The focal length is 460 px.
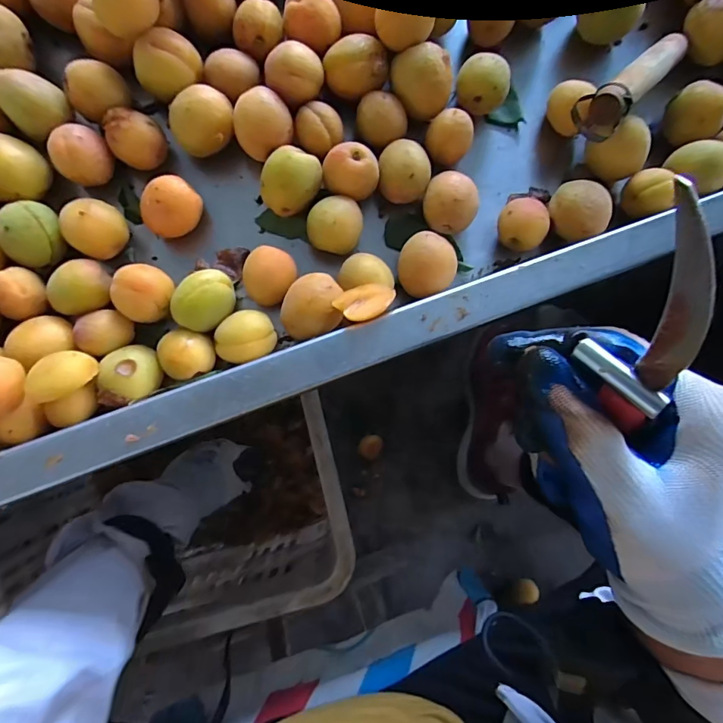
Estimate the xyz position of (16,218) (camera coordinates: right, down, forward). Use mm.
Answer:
(-206, -85, 274)

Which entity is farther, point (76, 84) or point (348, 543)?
point (348, 543)

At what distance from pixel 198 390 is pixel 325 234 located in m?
0.125

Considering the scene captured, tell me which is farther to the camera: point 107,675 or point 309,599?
point 309,599

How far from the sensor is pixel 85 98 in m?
0.286

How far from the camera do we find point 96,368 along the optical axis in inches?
10.79

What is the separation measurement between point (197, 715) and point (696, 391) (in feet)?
1.666

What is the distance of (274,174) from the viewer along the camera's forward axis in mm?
290

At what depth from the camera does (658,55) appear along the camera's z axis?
31.9cm

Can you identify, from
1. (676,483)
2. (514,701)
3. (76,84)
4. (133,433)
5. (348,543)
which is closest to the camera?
(676,483)

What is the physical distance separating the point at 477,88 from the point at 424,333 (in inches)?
7.14

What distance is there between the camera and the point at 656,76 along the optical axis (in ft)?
1.044

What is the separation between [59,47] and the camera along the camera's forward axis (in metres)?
0.328

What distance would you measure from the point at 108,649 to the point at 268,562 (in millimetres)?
236

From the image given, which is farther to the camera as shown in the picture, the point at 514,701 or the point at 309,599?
the point at 309,599

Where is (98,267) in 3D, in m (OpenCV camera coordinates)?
(-0.166, -0.059, 0.289)

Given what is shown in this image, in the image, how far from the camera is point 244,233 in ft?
1.062

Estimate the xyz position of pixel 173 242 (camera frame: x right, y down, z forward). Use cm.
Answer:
(-13.3, -8.5, 32.7)

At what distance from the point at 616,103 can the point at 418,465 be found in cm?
56.2

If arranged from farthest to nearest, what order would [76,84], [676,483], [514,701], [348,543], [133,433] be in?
[348,543]
[514,701]
[76,84]
[133,433]
[676,483]

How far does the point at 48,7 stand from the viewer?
294 millimetres

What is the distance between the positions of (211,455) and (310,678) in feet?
0.770

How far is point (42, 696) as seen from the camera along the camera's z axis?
0.825 ft
